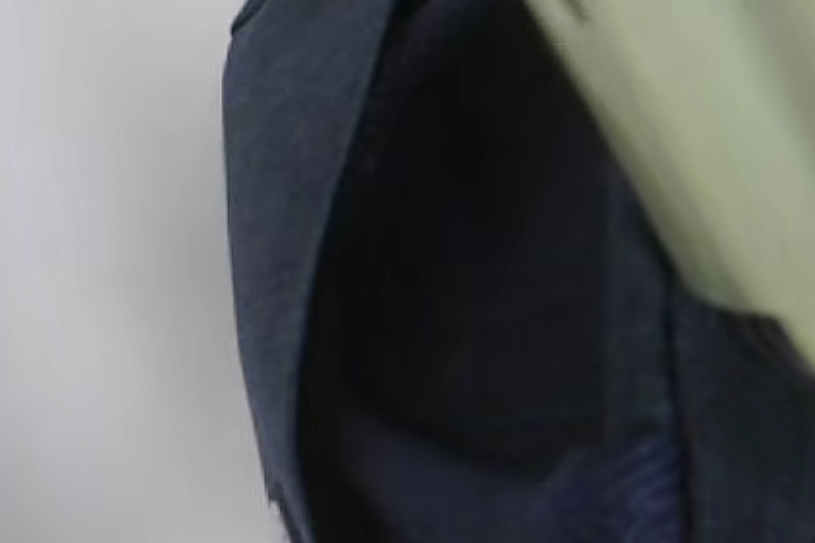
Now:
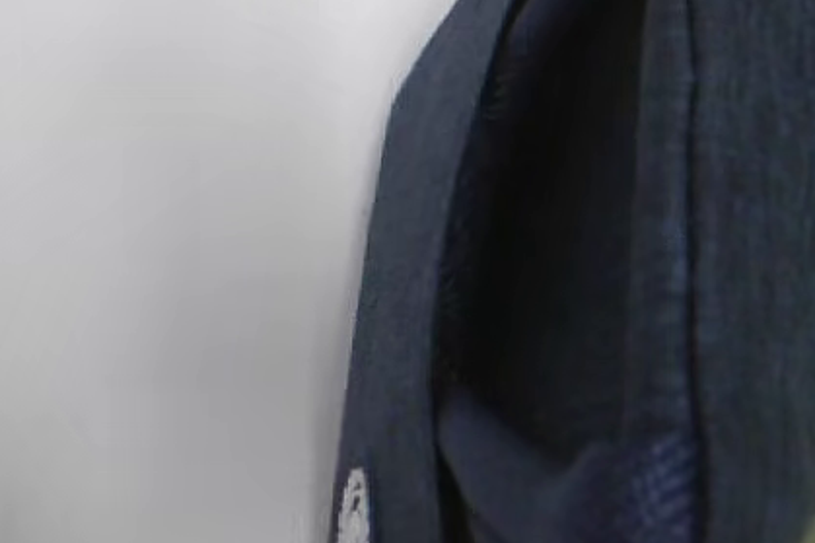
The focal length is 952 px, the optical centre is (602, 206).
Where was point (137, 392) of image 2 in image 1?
[116, 272]
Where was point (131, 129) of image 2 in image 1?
[68, 4]
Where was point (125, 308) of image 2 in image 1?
[91, 190]
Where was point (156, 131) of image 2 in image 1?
[94, 4]
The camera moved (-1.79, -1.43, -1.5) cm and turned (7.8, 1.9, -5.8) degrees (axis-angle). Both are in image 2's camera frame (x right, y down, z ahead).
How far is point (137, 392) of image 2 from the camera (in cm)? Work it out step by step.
Match in image 1: (116, 272)
Lens distortion: small
Without the rotation = (116, 272) rotated by (-7.8, -1.9, 5.8) degrees = (56, 353)
Parallax in x = 56 - 137 = -81 px
Pixels from centre = 56 - 602 = -546 px
Depth = (focal length * move right - pixels from centre * move ahead) / parallax = (952 * (-1.79) - (-546) * (-1.5)) / (-81) = (-1704.08 - 819) / (-81) = -2523.08 / (-81) = 31.1 cm
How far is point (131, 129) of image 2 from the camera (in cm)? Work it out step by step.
Match in image 1: (68, 4)
Lens distortion: small
Without the rotation = (68, 4) rotated by (-7.8, -1.9, 5.8) degrees = (56, 80)
Parallax in x = 56 - 131 = -75 px
Pixels from centre = 56 - 602 = -546 px
Depth = (focal length * move right - pixels from centre * move ahead) / parallax = (952 * (-1.79) - (-546) * (-1.5)) / (-75) = (-1704.08 - 819) / (-75) = -2523.08 / (-75) = 33.6 cm
